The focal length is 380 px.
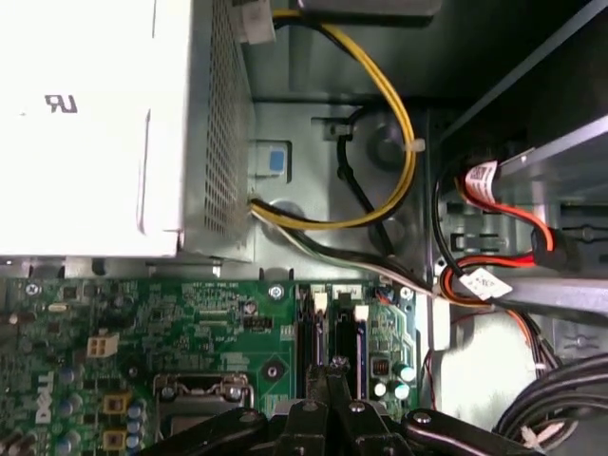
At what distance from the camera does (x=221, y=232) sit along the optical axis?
0.114 metres

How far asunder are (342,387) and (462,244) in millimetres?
134

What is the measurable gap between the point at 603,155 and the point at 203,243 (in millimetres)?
136

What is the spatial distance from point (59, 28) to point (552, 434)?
8.37 inches

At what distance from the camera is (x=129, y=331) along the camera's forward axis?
205 millimetres

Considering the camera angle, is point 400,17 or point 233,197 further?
point 233,197

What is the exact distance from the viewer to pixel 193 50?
7.7 cm

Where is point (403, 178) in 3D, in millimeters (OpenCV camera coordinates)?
(43, -24, 162)

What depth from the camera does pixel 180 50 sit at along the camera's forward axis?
7.4 centimetres

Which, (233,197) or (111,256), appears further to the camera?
(233,197)

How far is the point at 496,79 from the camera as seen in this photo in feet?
0.627

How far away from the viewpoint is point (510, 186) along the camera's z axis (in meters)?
0.179

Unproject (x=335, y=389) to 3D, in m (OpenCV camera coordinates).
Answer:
(0.011, 0.051, 0.122)

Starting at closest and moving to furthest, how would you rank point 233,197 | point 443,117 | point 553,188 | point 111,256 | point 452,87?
point 111,256 → point 233,197 → point 553,188 → point 452,87 → point 443,117

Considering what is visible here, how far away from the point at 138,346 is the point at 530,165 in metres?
0.207

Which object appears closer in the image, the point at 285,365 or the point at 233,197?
the point at 233,197

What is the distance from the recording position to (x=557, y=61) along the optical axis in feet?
0.419

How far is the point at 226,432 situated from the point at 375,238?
0.154m

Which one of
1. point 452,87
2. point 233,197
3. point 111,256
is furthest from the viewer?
point 452,87

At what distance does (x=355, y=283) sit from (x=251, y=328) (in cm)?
6.3

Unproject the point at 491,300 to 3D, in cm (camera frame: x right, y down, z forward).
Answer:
(7.6, 2.7, 15.1)

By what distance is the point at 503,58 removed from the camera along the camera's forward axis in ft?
0.563

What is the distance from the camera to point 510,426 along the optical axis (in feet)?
0.540
